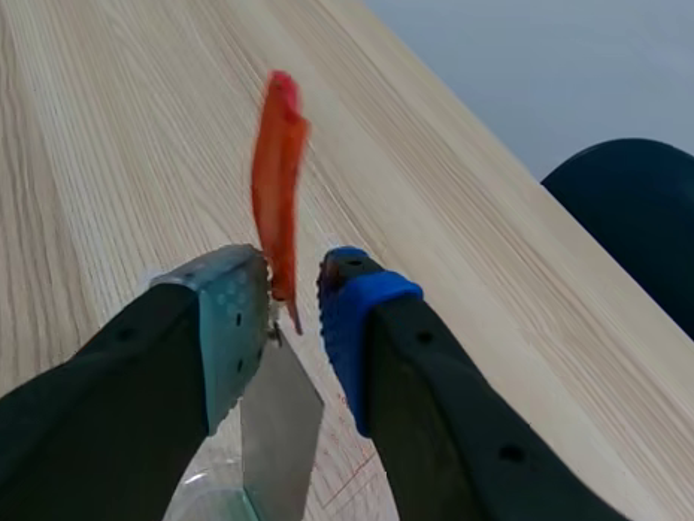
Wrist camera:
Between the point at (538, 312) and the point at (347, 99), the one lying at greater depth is the point at (347, 99).
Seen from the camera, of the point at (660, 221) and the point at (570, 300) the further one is the point at (660, 221).
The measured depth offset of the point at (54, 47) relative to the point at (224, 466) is eighteen centimetres.
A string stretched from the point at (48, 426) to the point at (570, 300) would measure forty centimetres.
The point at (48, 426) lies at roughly seven centimetres from the camera.
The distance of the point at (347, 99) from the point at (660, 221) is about twenty-nine centimetres.
